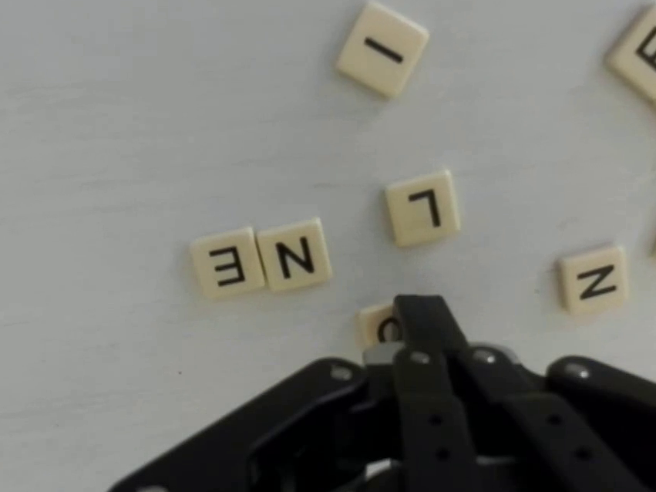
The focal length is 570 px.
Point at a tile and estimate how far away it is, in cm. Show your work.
Position in the image: (388, 38)
Edges: (364, 84), (400, 15)
Apparent size = sqrt((400 - 364)^2 + (84 - 15)^2) = 78 px
Physical size ≈ 1.9 cm
Depth = focal length * physical size / apparent size = 570 * 1.9 / 78 = 13.9 cm
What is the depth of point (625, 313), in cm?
18.0
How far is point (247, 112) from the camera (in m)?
0.151
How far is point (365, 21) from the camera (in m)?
0.144
